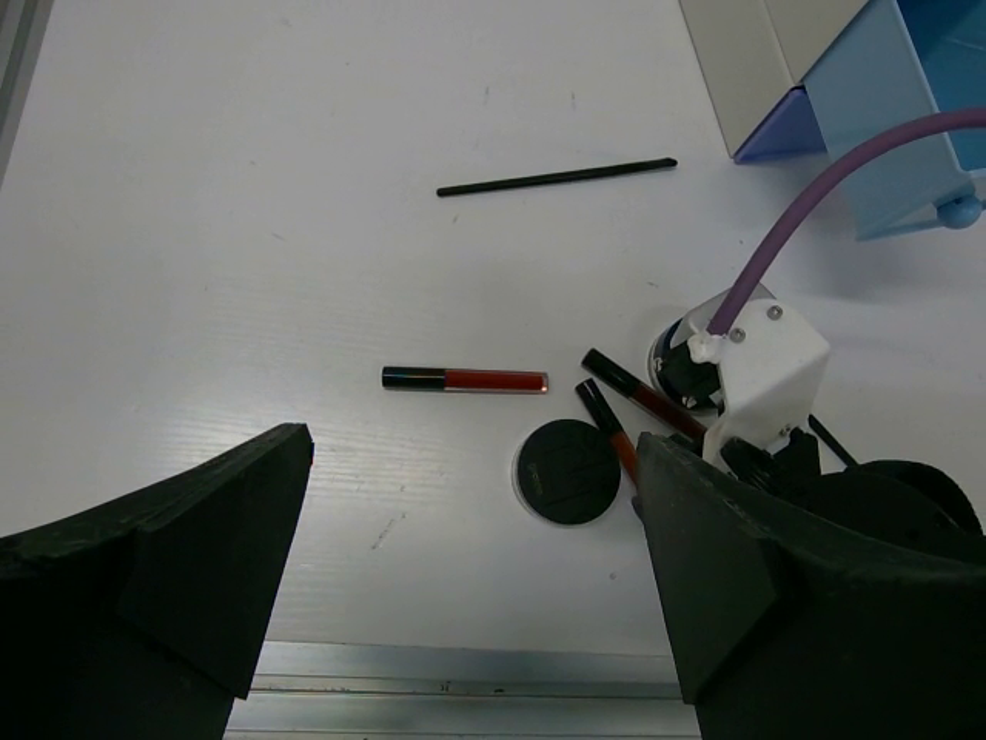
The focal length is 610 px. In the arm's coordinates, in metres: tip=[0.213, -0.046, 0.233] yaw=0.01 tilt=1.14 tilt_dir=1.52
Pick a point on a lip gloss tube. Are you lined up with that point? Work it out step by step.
Lip gloss tube: at (398, 378)
Spot straight below the gripper: (433, 497)
Gap right in the image ≈ -0.024 m
Gap up in the image ≈ 0.071 m
Image right, in the arm's axes = (cos(yaw), sin(yaw)) = (cos(0.01), sin(0.01)) = (1.000, 0.010)
Image up, in the arm's axes = (-sin(yaw), cos(yaw)) = (-0.010, 1.000)
Move = gap right · image right + gap up · image up = -0.024 · (1.000, 0.010) + 0.071 · (-0.010, 1.000) = (-0.025, 0.071) m
Goal = tip + move = (0.213, -0.046) + (-0.025, 0.071) = (0.188, 0.025) m
Distance to move = √((-0.025)² + 0.071²) = 0.075 m
Lined up (within 0.02 m)? 0.075 ≥ 0.02, so no
